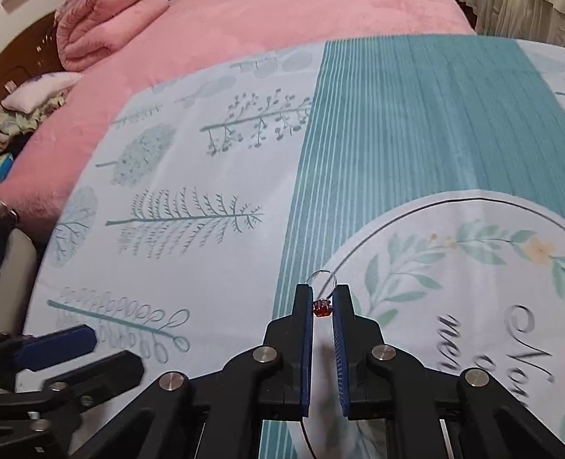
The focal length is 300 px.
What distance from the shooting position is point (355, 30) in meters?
0.541

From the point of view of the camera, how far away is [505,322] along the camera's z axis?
0.384 feet

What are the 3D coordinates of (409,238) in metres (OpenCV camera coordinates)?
(0.070, 0.005, 0.158)

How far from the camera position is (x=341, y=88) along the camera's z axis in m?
0.243

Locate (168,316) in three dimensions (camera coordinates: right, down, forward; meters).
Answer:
(-0.074, 0.056, 0.180)

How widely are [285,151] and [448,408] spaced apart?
196 millimetres

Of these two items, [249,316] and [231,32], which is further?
[231,32]

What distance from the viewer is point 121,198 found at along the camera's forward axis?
0.263m

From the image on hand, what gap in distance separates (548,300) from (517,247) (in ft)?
0.120

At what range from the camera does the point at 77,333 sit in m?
0.148

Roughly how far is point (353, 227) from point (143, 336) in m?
0.154

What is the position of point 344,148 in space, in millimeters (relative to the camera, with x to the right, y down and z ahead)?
(43, -57, 205)

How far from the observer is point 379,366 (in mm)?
74

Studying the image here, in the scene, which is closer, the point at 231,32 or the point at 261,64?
the point at 261,64

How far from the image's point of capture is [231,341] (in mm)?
160

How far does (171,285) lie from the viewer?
0.630 feet

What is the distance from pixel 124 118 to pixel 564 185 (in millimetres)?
486

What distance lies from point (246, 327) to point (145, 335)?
0.076 metres

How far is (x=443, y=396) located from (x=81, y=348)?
191 millimetres

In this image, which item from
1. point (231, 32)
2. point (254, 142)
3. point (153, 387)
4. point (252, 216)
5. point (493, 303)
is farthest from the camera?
point (231, 32)

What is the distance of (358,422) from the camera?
0.392 ft

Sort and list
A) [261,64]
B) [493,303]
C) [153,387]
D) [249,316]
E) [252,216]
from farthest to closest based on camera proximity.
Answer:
[261,64] → [252,216] → [249,316] → [493,303] → [153,387]
